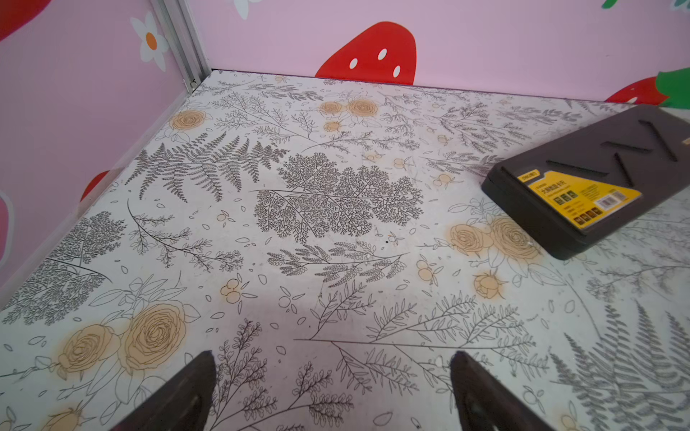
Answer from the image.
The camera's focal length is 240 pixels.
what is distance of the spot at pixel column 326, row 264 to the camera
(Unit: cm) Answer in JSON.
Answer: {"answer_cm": 18.8}
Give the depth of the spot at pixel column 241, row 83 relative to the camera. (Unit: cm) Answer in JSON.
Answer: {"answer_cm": 34.7}
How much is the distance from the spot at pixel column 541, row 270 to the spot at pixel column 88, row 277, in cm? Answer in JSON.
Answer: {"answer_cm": 34.4}
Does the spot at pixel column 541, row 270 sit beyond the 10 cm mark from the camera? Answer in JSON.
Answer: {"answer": true}
